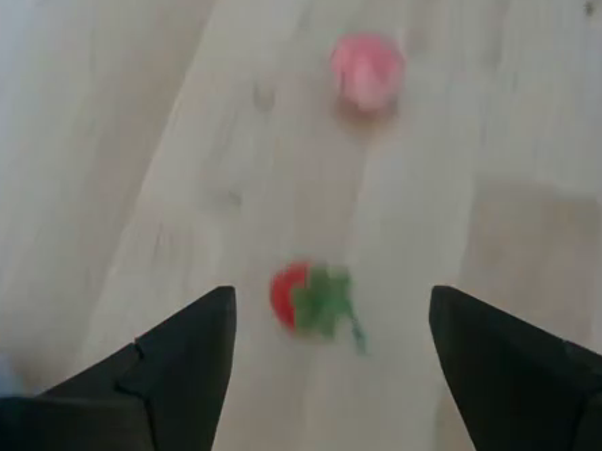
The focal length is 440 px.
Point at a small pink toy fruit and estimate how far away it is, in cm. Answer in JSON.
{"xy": [367, 61], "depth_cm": 17.8}
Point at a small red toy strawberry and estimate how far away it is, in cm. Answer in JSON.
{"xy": [310, 287], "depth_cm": 16.0}
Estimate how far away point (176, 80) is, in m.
0.21
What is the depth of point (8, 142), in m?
0.21
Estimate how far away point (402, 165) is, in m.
0.18
